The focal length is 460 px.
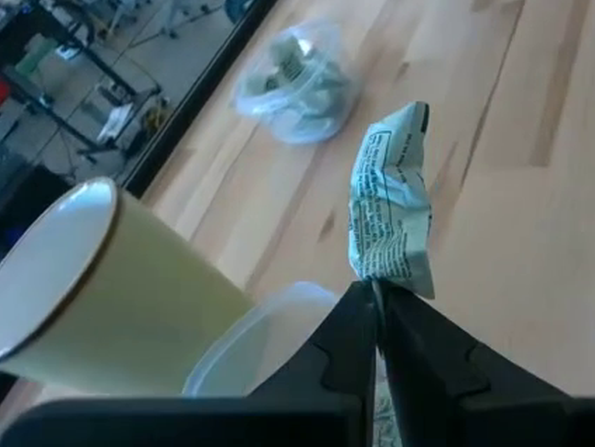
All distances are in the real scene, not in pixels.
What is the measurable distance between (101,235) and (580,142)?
0.748 ft

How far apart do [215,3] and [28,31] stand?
1585mm

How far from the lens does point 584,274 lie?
180mm

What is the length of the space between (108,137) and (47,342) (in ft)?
11.093

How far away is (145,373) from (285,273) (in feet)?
0.347

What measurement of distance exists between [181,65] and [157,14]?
2.234 feet

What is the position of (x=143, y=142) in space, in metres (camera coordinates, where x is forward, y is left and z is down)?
(3.192, 1.035, -0.550)

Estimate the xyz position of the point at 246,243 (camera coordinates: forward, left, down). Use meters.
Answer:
(0.337, 0.036, 0.015)

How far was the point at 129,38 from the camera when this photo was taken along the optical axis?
3.901 m

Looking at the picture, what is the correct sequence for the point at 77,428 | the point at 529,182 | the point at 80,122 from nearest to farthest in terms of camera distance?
the point at 77,428, the point at 529,182, the point at 80,122

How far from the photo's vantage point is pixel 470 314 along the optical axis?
20.1cm

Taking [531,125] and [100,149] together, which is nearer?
[531,125]

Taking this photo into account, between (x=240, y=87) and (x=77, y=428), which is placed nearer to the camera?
(x=77, y=428)

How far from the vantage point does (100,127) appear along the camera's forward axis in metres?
3.410

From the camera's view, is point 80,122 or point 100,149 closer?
point 100,149

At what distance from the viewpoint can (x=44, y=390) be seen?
389 millimetres

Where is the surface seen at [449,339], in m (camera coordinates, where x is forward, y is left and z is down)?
(0.073, -0.025, 0.019)

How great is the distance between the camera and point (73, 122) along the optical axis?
11.790 feet

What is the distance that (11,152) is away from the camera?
2705 mm

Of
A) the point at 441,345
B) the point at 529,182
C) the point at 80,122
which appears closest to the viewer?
the point at 441,345

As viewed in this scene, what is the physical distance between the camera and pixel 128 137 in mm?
3297

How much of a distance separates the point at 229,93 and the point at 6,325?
368 millimetres

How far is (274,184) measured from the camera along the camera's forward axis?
0.360 m
